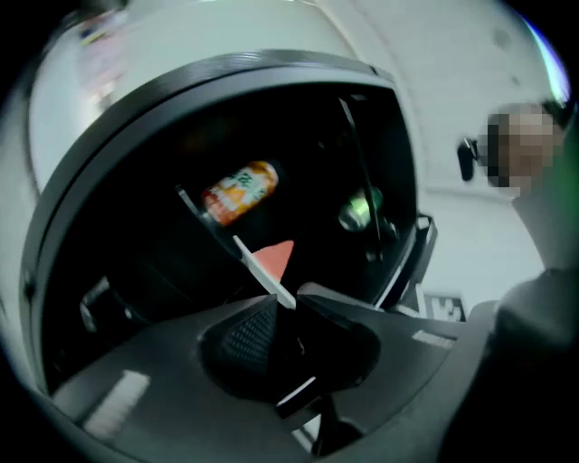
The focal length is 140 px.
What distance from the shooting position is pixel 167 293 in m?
0.286

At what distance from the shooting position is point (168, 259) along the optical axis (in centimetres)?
27.6

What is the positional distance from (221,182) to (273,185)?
0.079 metres

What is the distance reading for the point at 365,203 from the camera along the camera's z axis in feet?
0.836

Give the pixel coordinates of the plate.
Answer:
[258,267]

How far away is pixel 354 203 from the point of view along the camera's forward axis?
0.261 m

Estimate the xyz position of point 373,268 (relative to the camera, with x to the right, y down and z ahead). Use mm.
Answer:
(173, 81, 253)

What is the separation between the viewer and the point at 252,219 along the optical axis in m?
0.367

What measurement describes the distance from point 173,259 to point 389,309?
48.7cm

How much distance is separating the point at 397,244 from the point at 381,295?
0.122 m

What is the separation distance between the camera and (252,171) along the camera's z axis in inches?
7.24

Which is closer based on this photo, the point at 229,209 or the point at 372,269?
the point at 229,209

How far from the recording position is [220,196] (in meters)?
0.169

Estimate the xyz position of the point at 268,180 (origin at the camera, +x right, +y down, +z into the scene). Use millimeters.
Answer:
(-32, -73, 196)

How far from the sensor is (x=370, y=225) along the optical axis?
0.275 meters

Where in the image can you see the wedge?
[278, 256]

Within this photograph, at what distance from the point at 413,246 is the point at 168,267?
59.4 centimetres

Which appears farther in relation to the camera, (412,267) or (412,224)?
(412,224)
